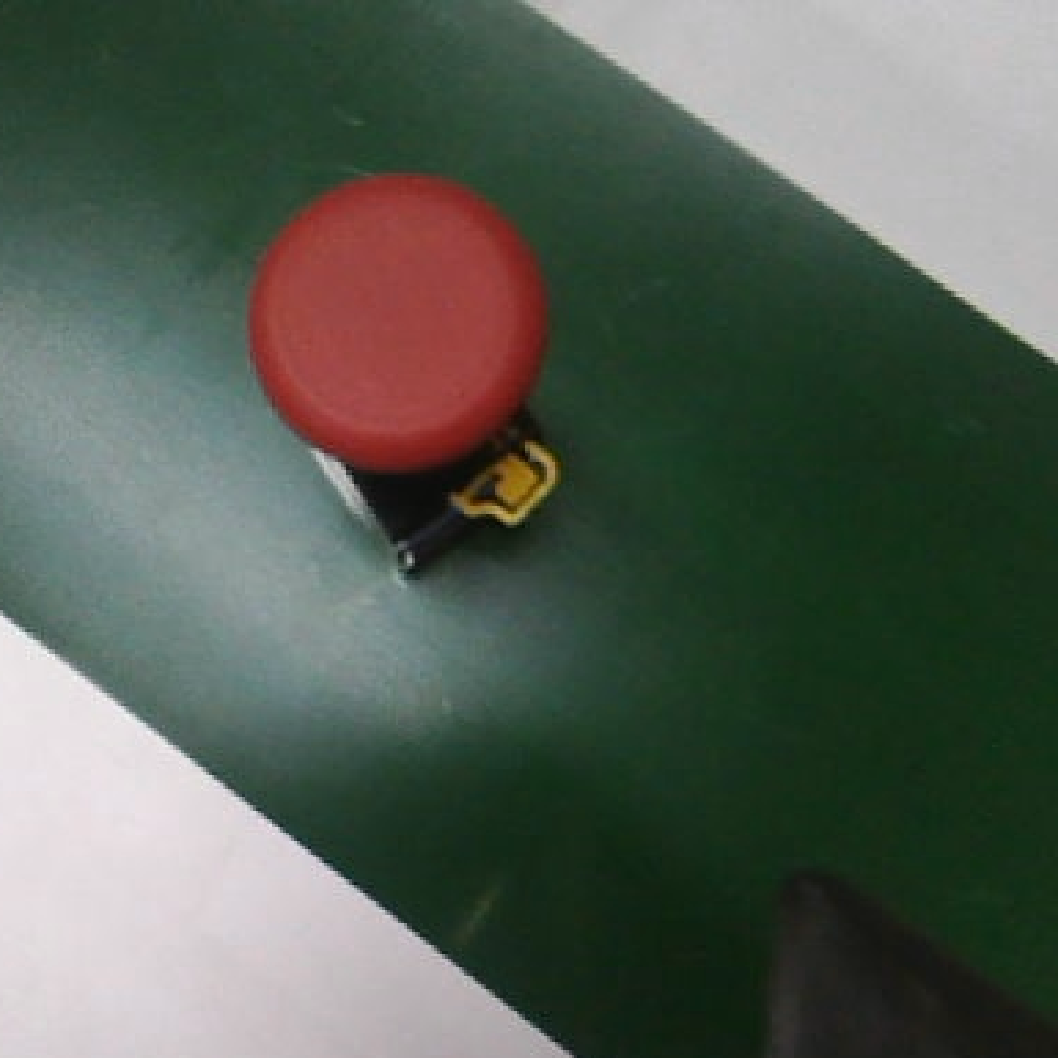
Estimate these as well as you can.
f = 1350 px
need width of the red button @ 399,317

Probably around 3.4 centimetres.

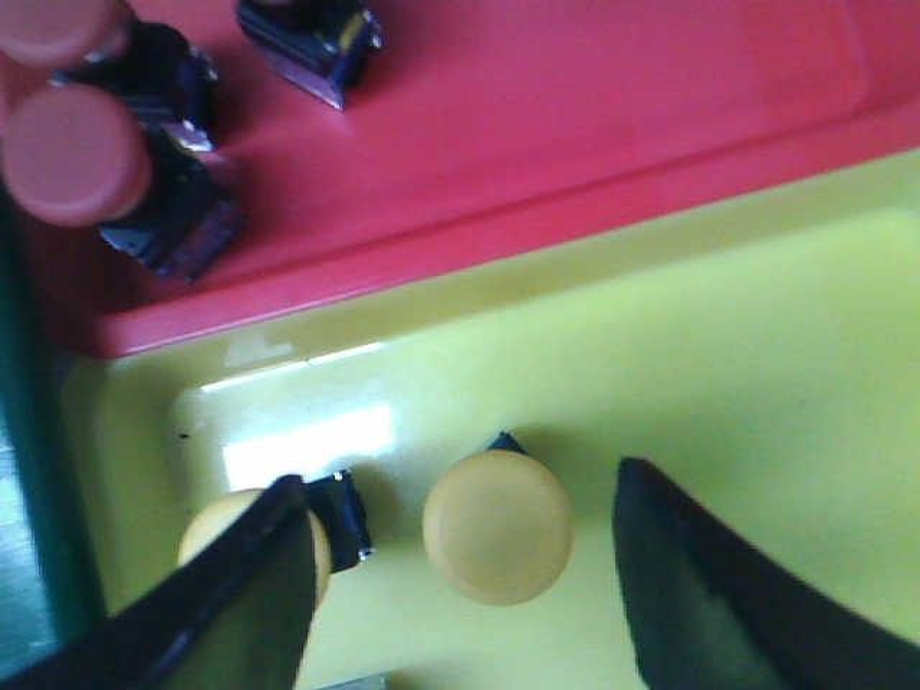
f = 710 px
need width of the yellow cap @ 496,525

Probably around 3.7 centimetres.

